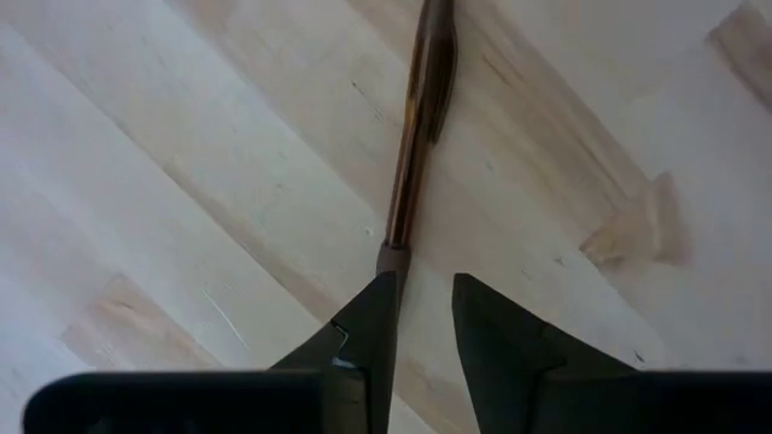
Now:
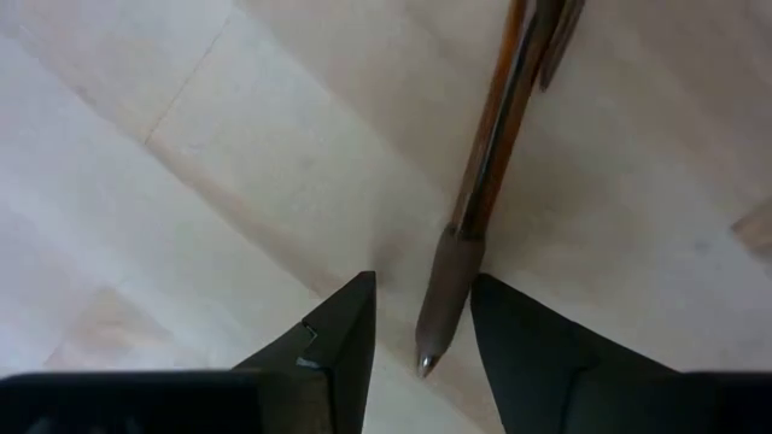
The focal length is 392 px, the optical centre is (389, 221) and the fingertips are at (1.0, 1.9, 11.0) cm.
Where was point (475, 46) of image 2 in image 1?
[399, 112]
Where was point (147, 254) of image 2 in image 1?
[157, 250]
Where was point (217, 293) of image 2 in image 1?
[212, 286]
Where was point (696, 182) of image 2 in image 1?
[551, 214]
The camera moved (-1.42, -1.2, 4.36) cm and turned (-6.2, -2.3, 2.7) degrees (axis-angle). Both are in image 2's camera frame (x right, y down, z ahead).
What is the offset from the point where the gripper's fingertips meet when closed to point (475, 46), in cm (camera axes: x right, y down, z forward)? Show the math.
In image 1: (399, 112)
Lens distortion: small
Without the rotation = (399, 112) rotated by (6.2, 2.3, -2.7) degrees = (409, 64)
Shift in x = 409 − 475 = -66 px
Pixels from centre = 409 − 389 = 20 px
Depth = (focal length × move right − pixels from centre × move ahead) / shift = (392 × (-1.42) − 20 × 4.36) / (-66) = (-556.64 − 87.2) / (-66) = -643.84 / (-66) = 9.8 cm
Right of the camera = (x − centre x) × depth / focal length = (475 − 389) × 9.8 / 392 = 2.2 cm
Down from the camera = (y − centre y) × depth / focal length = (46 − 221) × 9.8 / 392 = -4.4 cm
Offset = (right, down, depth) − fingertips = (2.2, -4.4, 9.8) − (1.0, 1.9, 11.0) = (1.2, -6.3, -1.2) cm
If I closed now, would that point be between the fingertips? no
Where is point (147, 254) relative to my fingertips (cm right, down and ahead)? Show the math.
In image 1: (157, 250)
Lens distortion: small
Without the rotation = (157, 250) rotated by (6.2, 2.3, -2.7) degrees = (179, 218)
Shift in y = 218 − 254 = -36 px
Pixels from centre = 218 − 221 = -3 px
Depth = (focal length × move down − pixels from centre × move ahead) / shift = (392 × (-1.2) − (-3) × 4.36) / (-36) = (-470.4 − (-13.08)) / (-36) = -457.32 / (-36) = 12.7 cm
Right of the camera = (x − centre x) × depth / focal length = (147 − 389) × 12.7 / 392 = -7.8 cm
Down from the camera = (y − centre y) × depth / focal length = (254 − 221) × 12.7 / 392 = 1.1 cm
Offset = (right, down, depth) − fingertips = (-7.8, 1.1, 12.7) − (1.0, 1.9, 11.0) = (-8.8, -0.8, 1.7) cm
If I closed now, would that point be between the fingertips? no
